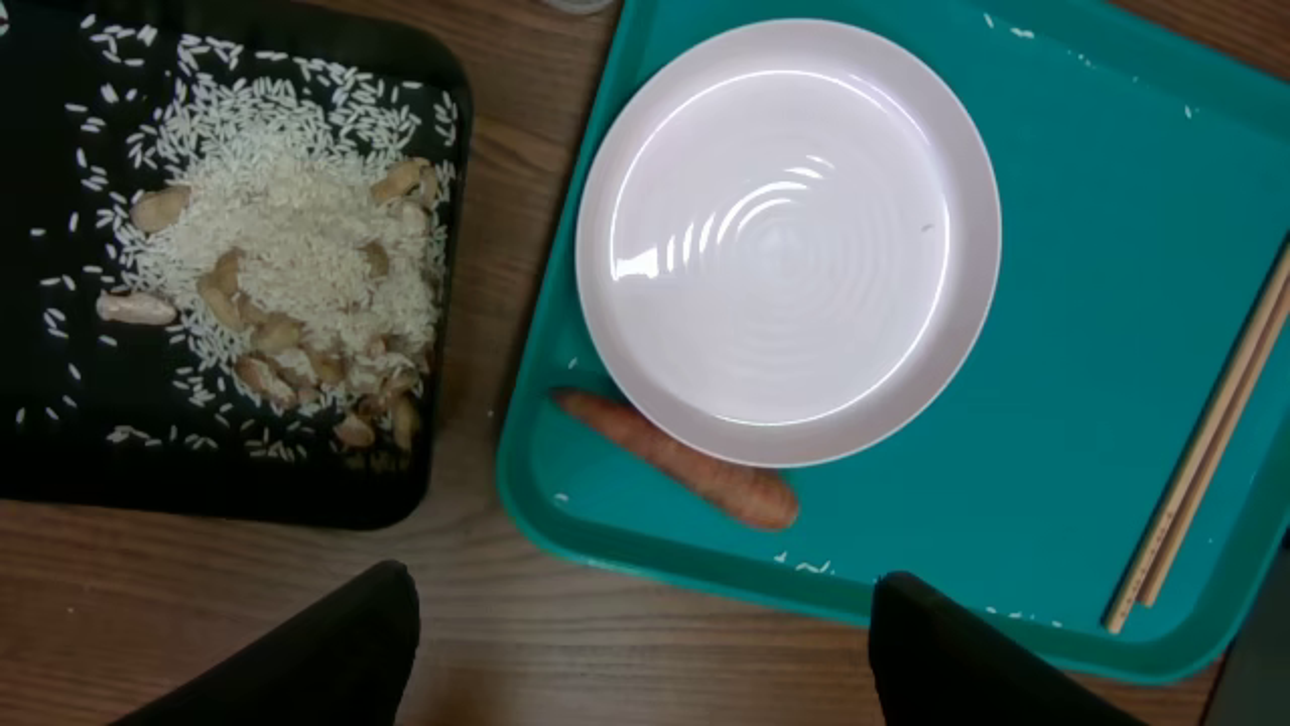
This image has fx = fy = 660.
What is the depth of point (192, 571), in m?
0.289
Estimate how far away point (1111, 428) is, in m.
0.337
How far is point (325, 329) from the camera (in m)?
0.259
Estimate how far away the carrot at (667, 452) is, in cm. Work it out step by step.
Actual size ≈ 12.2 cm
Edge pixels: (552, 394), (795, 516)
Size in the image = √((795 - 552)² + (516 - 394)²) = 272 px
Depth = focal length · actual size / size in the image = 660 · 12.2 / 272 = 29.6 cm
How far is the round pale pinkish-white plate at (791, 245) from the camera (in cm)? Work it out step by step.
Actual size ≈ 18.6 cm
Edge pixels: (577, 244), (1000, 244)
Size in the image = 1000 - 577 = 423 px
Depth = focal length · actual size / size in the image = 660 · 18.6 / 423 = 29.0 cm
